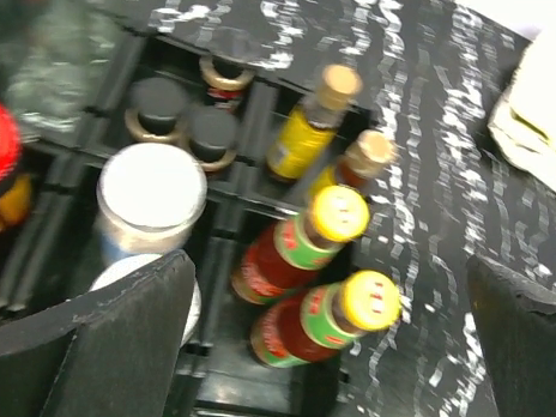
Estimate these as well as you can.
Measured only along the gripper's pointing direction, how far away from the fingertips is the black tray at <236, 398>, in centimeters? That'd be 4.6cm.
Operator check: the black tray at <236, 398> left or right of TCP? That's left.
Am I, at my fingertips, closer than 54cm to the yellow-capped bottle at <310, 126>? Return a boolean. True
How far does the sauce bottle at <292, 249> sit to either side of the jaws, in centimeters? I'd say 2.9cm left.
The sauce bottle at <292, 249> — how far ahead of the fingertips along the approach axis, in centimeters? Approximately 9.6cm.
